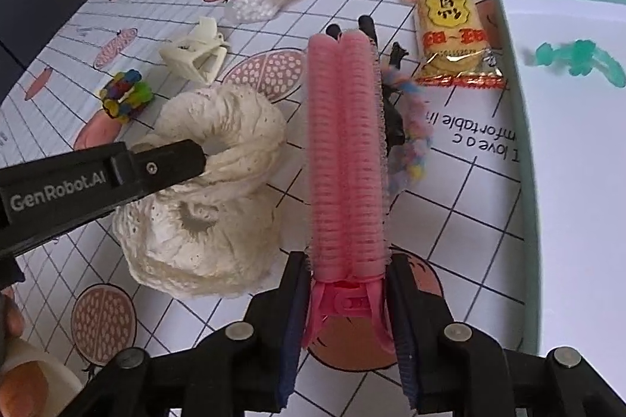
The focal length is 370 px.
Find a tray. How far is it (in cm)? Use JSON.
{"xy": [522, 104], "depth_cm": 16.6}
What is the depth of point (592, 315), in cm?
13.1
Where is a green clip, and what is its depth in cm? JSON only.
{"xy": [581, 58], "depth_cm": 18.5}
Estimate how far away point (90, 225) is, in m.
0.234
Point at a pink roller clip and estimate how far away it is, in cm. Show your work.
Location: (346, 157)
Edges: (309, 189), (387, 190)
Apparent size = √((387 − 309)² + (190 − 189)²) = 78 px
True size ≈ 2.4 cm
Distance = focal length × true size / apparent size = 370 × 2.4 / 78 = 11.4 cm
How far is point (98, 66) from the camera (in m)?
0.358
